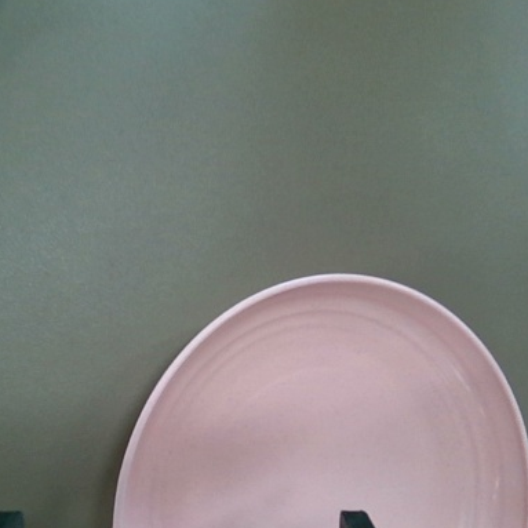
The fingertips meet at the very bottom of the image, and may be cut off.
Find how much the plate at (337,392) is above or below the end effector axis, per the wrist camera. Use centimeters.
2.2 up
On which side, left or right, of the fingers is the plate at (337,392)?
right
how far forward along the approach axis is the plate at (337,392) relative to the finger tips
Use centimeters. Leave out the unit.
8.8
